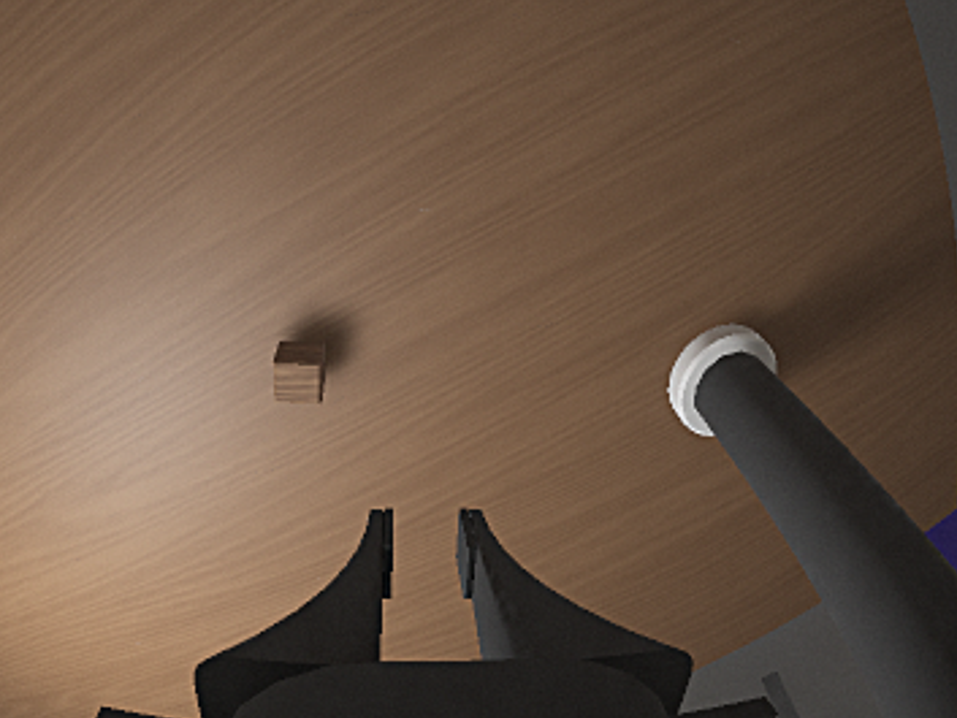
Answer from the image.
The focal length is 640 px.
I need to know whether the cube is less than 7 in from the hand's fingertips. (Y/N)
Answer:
N.
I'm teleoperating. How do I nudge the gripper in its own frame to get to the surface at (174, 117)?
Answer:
5.7 in left; 5.6 in up; 9.4 in forward.
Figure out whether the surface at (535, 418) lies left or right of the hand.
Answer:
Right.
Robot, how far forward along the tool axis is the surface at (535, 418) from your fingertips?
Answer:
11.7 in.
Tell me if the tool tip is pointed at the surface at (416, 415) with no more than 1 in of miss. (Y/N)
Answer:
N.
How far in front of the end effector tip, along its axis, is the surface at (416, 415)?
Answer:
11.6 in.
